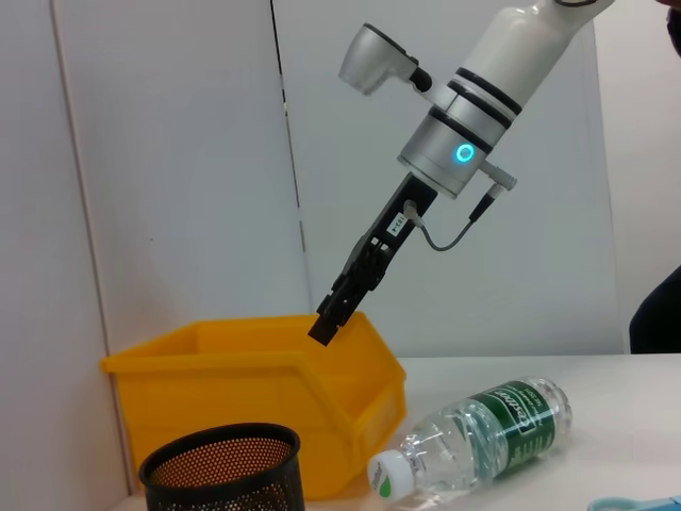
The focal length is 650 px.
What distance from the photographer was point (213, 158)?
0.723 metres

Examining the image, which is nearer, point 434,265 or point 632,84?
point 434,265

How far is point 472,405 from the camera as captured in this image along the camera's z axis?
491 mm

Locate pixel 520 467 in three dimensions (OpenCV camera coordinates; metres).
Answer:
(0.147, 0.164, 0.513)

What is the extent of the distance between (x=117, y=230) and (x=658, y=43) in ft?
7.911

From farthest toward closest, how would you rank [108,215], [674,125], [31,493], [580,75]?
1. [674,125]
2. [580,75]
3. [108,215]
4. [31,493]

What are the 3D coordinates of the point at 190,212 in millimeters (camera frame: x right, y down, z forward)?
(-147, -48, 675)

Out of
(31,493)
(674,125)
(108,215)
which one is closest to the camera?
(31,493)

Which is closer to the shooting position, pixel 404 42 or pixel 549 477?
pixel 549 477

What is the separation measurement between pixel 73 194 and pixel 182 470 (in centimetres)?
26.6

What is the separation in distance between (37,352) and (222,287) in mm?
259

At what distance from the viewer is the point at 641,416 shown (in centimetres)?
58.1

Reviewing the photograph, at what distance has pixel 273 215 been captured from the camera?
2.779 feet

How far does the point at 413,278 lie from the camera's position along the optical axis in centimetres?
87.6

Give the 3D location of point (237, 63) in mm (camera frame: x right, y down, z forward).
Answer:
(-115, -237, 790)

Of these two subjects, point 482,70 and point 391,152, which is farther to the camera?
point 391,152

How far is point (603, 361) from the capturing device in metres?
0.753

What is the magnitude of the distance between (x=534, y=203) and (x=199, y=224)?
41.4cm

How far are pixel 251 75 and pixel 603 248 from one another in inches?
19.11

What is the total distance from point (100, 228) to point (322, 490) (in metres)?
0.281

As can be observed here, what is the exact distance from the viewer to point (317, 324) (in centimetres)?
57.2

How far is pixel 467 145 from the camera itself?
0.495 m

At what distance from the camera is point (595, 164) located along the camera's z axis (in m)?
0.788
